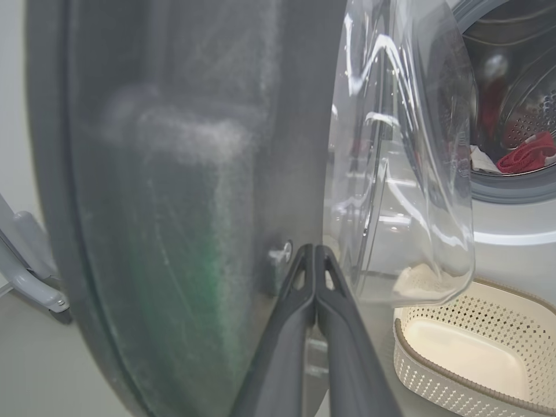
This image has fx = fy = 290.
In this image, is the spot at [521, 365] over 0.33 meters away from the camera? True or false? True
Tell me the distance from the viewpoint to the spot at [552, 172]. 0.385 meters
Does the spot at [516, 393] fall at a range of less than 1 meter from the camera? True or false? True
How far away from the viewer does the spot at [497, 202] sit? 0.426 meters
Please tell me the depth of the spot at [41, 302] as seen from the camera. 0.617 meters
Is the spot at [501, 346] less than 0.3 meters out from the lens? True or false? False
